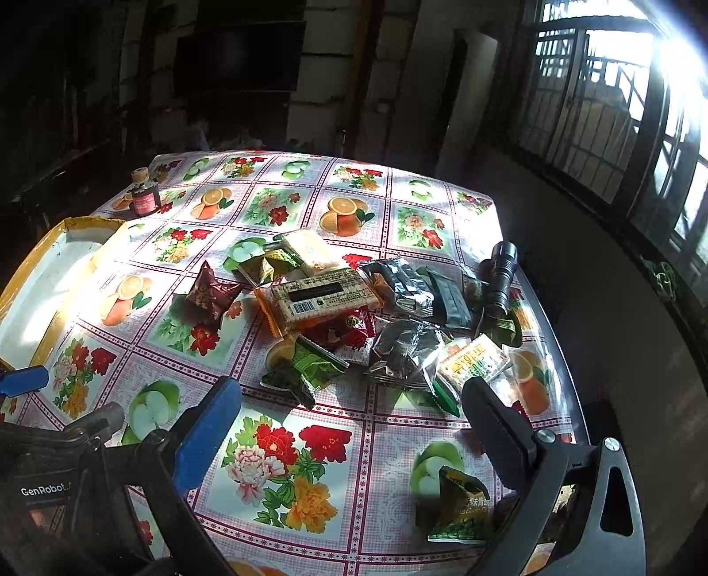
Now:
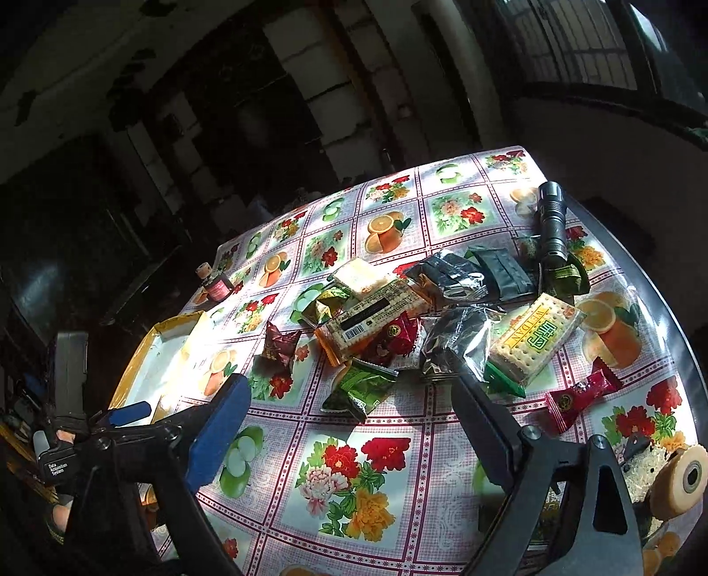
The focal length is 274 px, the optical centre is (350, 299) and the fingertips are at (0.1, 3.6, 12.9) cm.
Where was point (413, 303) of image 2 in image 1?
[367, 298]
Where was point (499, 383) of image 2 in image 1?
[439, 399]
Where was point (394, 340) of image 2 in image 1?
[352, 331]
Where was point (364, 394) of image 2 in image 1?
[310, 378]
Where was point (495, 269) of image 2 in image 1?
[446, 296]
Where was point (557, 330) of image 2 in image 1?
[491, 369]
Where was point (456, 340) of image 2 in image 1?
[414, 351]
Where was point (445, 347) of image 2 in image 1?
[405, 355]
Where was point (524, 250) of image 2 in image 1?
[471, 290]
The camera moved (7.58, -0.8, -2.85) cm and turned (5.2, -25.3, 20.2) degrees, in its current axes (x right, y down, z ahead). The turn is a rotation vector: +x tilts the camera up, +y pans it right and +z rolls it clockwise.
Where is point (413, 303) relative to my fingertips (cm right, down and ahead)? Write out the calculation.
Match in image 1: (367, 298)
Lens distortion: small
With the camera's turn undone = (367, 298) rotated by (-5.2, 25.3, -20.2) degrees = (501, 294)
Shift in x = 501 − 413 = 88 px
Pixels from centre = 501 − 350 = 151 px
Depth = (focal length × move right − pixels from centre × move ahead) ÷ shift = (274 × 7.58 − 151 × (-2.85)) ÷ 88 = (2076.92 − (-430.35)) ÷ 88 = 2507.27 ÷ 88 = 28.5 cm
Right of the camera = (x − centre x) × depth ÷ focal length = (413 − 350) × 28.5 ÷ 274 = 6.6 cm
Down from the camera = (y − centre y) × depth ÷ focal length = (303 − 299) × 28.5 ÷ 274 = 0.4 cm
From the fingertips = (right, down, depth) − fingertips = (6.6, 0.4, 28.5) − (0.1, 3.6, 12.9) = (6.5, -3.2, 15.6) cm
Is that point where the fingertips would close? no
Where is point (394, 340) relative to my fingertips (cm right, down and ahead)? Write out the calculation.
Match in image 1: (352, 331)
Lens distortion: small
With the camera's turn undone = (352, 331) rotated by (-5.2, 25.3, -20.2) degrees = (498, 335)
Shift in x = 498 − 394 = 104 px
Pixels from centre = 498 − 350 = 148 px
Depth = (focal length × move right − pixels from centre × move ahead) ÷ shift = (274 × 7.58 − 148 × (-2.85)) ÷ 104 = (2076.92 − (-421.8)) ÷ 104 = 2498.72 ÷ 104 = 24.0 cm
Right of the camera = (x − centre x) × depth ÷ focal length = (394 − 350) × 24.0 ÷ 274 = 3.9 cm
Down from the camera = (y − centre y) × depth ÷ focal length = (340 − 299) × 24.0 ÷ 274 = 3.6 cm
From the fingertips = (right, down, depth) − fingertips = (3.9, 3.6, 24.0) − (0.1, 3.6, 12.9) = (3.8, 0.0, 11.1) cm
Is that point where the fingertips would close? no
